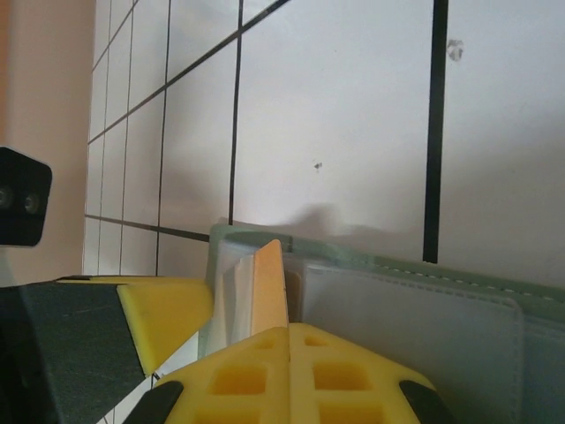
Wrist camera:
Quick check: how far is pixel (84, 394) from pixel (450, 212) (inches)? Approximately 5.3 inches.
Give me the direct distance from pixel (468, 22) to pixel (381, 389). In inches, please. Just about 3.3 inches.
Which is closer to where the photo was taken from, pixel (344, 53) or pixel (468, 22)? The closer one is pixel (468, 22).
how far away is pixel (450, 212) from the camera in this shot
In inches, please. The camera is 3.3 inches from pixel (450, 212).
Camera distance of pixel (84, 394) (inches)? 4.8 inches or so.
